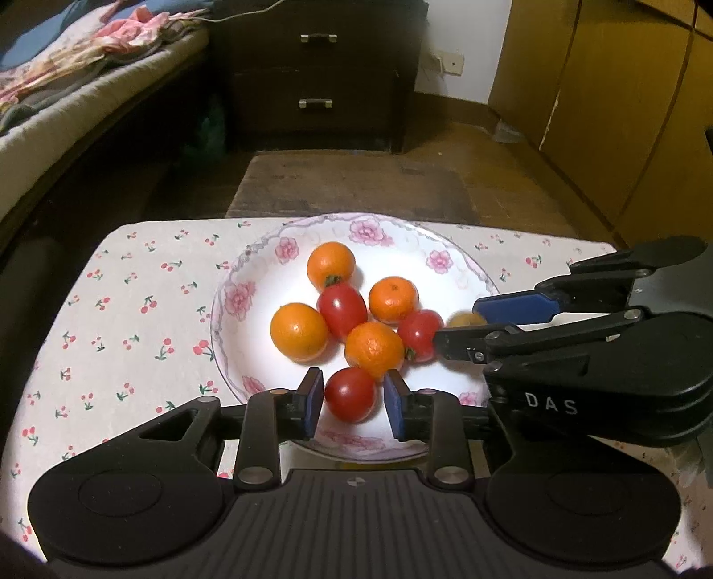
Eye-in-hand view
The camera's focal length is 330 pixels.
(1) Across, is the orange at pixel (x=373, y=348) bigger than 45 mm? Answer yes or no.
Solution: no
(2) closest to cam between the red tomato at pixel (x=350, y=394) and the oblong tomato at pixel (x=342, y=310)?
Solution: the red tomato
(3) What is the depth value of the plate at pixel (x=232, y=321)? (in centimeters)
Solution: about 19.1 cm
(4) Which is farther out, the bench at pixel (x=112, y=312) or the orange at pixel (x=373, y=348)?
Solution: the bench
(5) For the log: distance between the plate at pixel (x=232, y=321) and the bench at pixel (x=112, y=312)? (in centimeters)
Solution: about 11.8 cm
